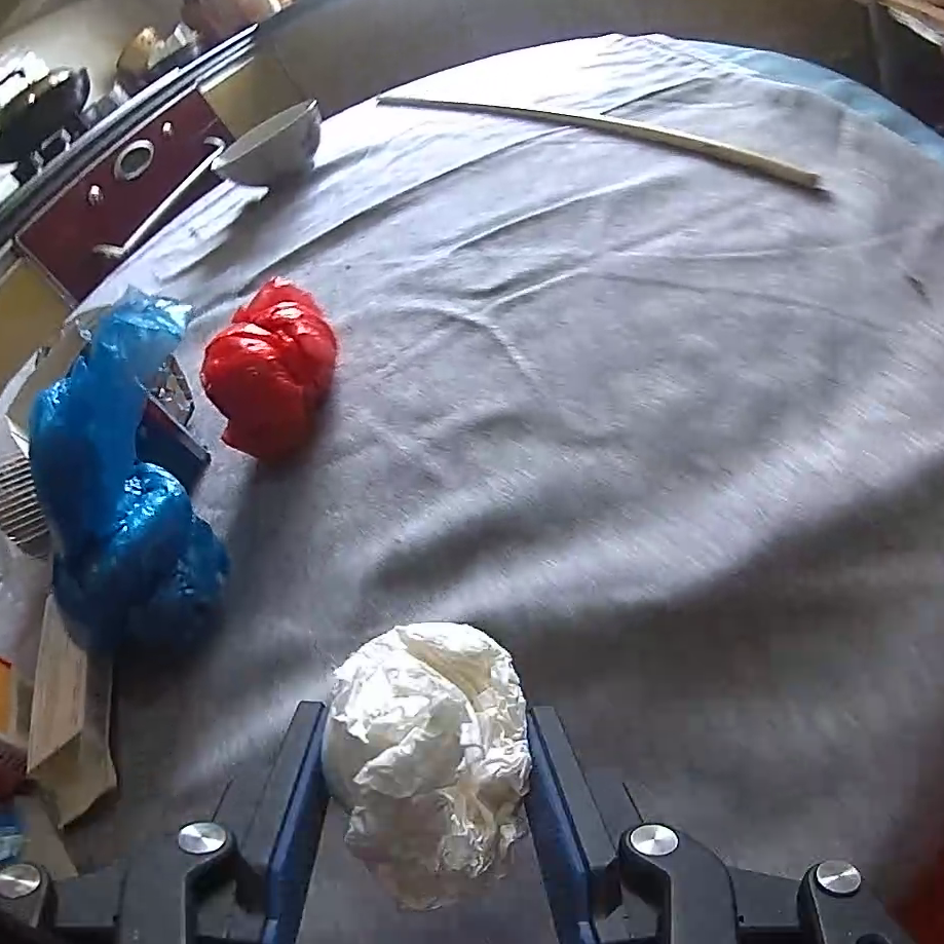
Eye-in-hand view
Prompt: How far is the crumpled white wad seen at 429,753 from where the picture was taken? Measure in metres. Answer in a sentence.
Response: In camera coordinates, the crumpled white wad seen at 429,753 has a depth of 0.097 metres.

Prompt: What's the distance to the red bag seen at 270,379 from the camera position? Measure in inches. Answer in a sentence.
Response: The red bag seen at 270,379 sits 9.3 inches from the camera.

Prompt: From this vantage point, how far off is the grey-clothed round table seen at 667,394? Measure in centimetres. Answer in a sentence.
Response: From the lens, the grey-clothed round table seen at 667,394 is about 19.0 centimetres away.

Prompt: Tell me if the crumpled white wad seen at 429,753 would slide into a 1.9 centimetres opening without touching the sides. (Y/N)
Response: N

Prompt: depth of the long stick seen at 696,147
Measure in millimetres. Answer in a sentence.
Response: The distance between the lens and the long stick seen at 696,147 is 261 millimetres.

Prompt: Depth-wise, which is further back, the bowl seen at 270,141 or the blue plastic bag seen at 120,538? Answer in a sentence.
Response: Given the bowl seen at 270,141 and the blue plastic bag seen at 120,538, the farther one from the lens is the bowl.

